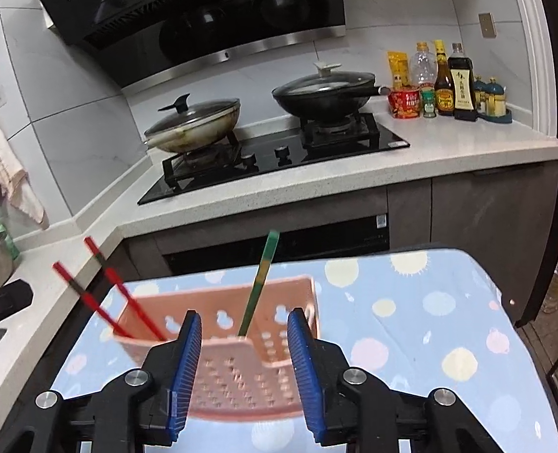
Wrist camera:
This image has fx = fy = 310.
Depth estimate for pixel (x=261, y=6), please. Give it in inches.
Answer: 32.7 inches
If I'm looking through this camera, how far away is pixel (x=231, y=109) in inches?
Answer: 33.9 inches
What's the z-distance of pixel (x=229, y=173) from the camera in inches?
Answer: 32.7 inches
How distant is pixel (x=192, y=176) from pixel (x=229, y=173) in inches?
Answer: 5.5 inches
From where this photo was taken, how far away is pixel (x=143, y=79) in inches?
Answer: 39.7 inches
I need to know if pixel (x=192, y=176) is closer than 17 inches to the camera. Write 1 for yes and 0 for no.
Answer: 0
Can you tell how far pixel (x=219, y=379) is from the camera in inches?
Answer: 9.9 inches
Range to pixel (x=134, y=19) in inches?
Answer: 29.1 inches
